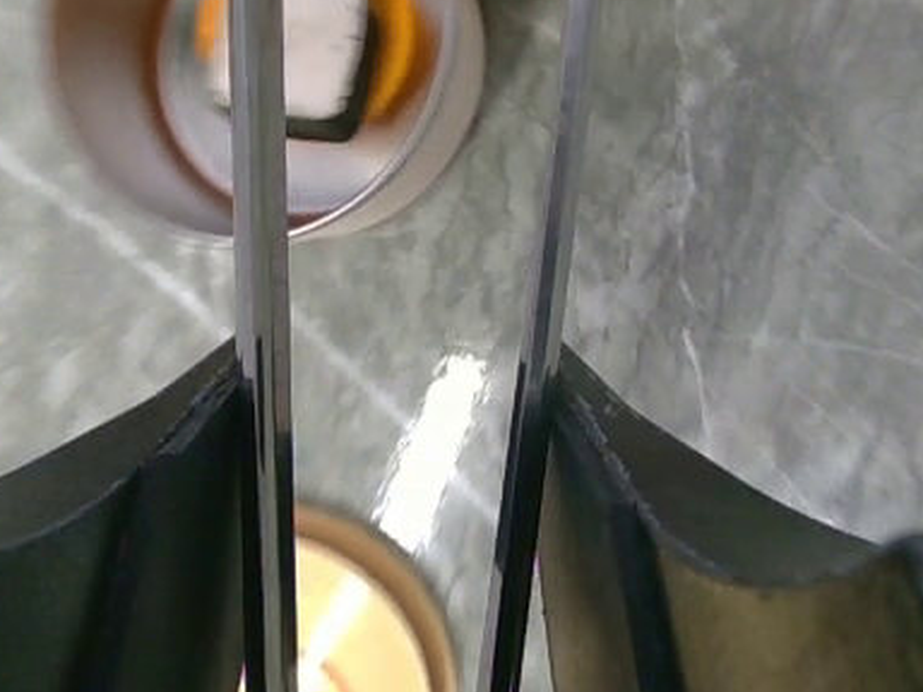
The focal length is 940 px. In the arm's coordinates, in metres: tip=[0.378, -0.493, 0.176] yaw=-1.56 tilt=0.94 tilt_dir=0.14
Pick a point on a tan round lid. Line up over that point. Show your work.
Tan round lid: pixel (378, 685)
Spot straight below the gripper: (507, 314)
Gap right in the image ≈ -0.038 m
Gap up in the image ≈ -0.118 m
Image right, in the arm's axes = (cos(yaw), sin(yaw)) = (cos(-1.56), sin(-1.56)) = (0.011, -1.000)
Image up, in the arm's axes = (-sin(yaw), cos(yaw)) = (1.000, 0.011)
Move = gap right × image right + gap up × image up = -0.038 × (0.011, -1.000) + (-0.118) × (1.000, 0.011) = (-0.118, 0.037) m
Goal = tip + move = (0.378, -0.493) + (-0.118, 0.037) = (0.260, -0.456) m
Distance to move = √((-0.118)² + 0.037²) = 0.124 m
Lined up to begin with (within 0.02 m)? 0.124 ≥ 0.02, so no
